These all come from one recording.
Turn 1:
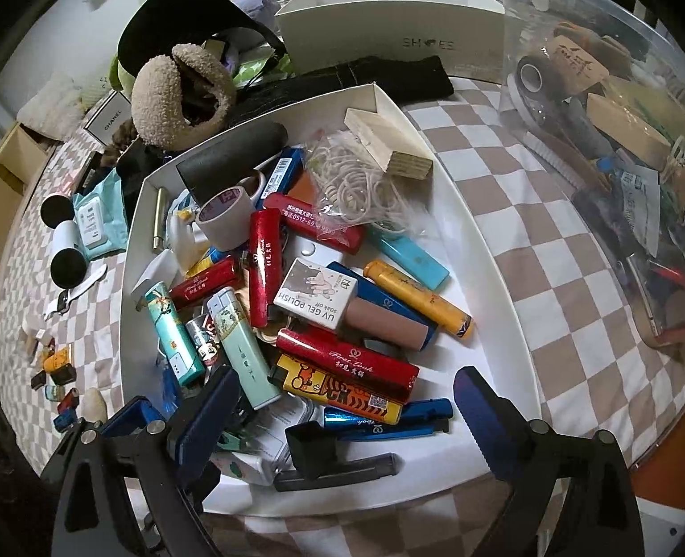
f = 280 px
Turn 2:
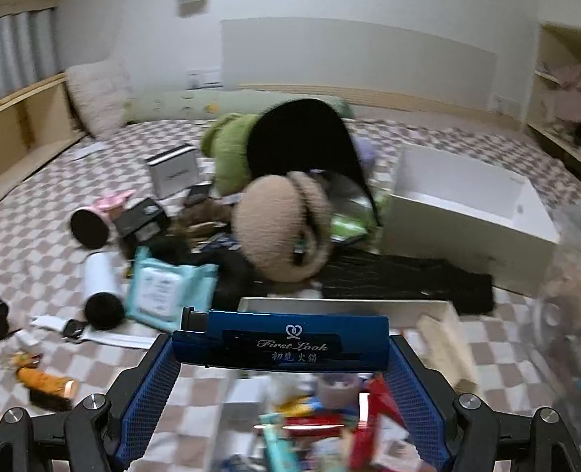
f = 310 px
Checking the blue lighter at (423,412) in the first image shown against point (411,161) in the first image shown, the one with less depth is the blue lighter at (423,412) in the first image shown.
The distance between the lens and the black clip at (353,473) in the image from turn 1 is 13.3 centimetres.
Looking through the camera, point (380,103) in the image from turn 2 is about 119.2 centimetres away.
